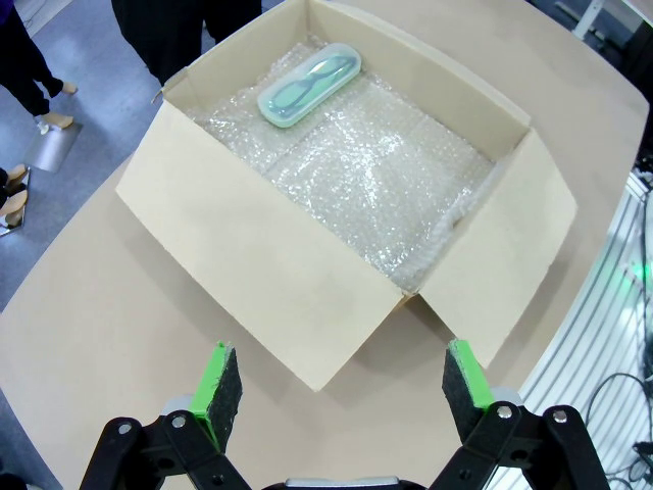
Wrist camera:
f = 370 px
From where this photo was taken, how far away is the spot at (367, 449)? 36.7 centimetres
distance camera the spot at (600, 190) 46.1 centimetres
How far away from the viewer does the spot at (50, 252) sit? 42.9 centimetres
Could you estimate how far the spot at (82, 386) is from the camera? 37.9 centimetres
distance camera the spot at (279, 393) 38.5 centimetres
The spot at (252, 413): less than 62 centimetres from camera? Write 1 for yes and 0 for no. 1
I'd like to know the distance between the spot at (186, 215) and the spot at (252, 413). 22.7 centimetres
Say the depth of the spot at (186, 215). 36.9 centimetres
